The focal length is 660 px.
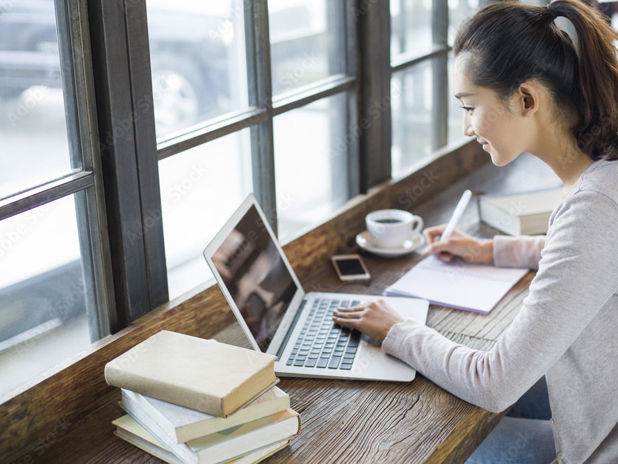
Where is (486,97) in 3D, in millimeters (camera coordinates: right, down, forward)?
(312, -236, 1153)

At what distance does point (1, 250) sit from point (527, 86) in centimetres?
88

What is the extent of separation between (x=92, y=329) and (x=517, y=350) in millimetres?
722

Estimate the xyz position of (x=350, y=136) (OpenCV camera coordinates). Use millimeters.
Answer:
(112, -262, 1793)

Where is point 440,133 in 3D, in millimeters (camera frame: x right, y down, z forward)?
(455, -340, 2275)

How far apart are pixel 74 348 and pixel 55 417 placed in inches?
5.1

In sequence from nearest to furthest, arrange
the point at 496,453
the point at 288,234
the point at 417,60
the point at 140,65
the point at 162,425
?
the point at 162,425 → the point at 140,65 → the point at 496,453 → the point at 288,234 → the point at 417,60

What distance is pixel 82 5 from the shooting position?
102 cm

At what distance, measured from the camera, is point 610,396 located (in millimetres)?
1104

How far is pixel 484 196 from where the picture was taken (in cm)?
192

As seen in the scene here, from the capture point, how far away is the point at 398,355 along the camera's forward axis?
1.19 m

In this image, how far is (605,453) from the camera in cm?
112

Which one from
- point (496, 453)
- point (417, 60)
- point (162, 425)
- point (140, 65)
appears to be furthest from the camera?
point (417, 60)

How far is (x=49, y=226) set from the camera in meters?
1.05

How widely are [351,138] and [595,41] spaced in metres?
0.81

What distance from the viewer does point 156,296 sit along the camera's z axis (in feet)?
4.07

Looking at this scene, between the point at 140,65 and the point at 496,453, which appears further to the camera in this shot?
the point at 496,453

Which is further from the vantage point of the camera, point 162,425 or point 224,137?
point 224,137

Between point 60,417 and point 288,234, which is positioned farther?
point 288,234

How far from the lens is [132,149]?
1128 millimetres

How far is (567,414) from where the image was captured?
1127 mm

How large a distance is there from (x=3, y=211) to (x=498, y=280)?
105cm

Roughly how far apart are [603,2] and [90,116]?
2.57 m
